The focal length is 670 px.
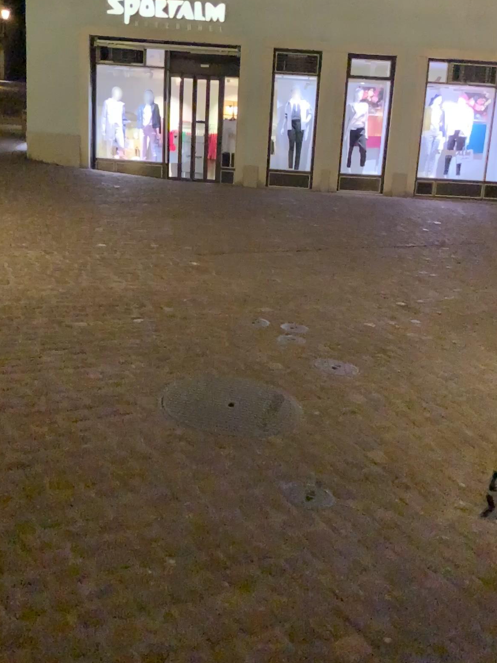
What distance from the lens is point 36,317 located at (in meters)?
4.30

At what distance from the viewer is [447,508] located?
8.69ft

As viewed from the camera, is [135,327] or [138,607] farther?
[135,327]

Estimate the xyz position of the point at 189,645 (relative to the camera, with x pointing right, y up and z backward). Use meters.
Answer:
(-0.16, -0.83, -1.79)

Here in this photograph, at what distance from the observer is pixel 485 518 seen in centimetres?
262

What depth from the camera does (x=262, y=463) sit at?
2.84 m

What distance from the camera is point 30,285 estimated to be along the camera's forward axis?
493cm

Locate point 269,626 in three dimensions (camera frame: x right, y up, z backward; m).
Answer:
(0.06, -0.83, -1.89)

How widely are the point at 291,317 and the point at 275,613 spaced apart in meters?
3.08

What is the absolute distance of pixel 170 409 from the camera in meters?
3.22

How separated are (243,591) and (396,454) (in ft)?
4.12

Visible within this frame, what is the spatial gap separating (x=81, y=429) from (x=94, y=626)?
120cm

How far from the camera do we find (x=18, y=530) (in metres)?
2.20

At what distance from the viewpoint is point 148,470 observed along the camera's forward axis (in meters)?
2.66

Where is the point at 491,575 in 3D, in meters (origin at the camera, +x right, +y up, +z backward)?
(0.81, -0.81, -2.23)

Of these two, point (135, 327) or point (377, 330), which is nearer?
point (135, 327)

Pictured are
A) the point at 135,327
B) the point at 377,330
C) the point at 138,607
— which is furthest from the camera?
the point at 377,330

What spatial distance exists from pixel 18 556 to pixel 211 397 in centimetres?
149

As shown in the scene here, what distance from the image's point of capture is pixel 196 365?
3819mm

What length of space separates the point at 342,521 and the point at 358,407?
3.67 ft

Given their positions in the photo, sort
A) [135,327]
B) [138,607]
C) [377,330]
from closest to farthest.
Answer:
[138,607]
[135,327]
[377,330]

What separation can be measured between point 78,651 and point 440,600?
108 centimetres
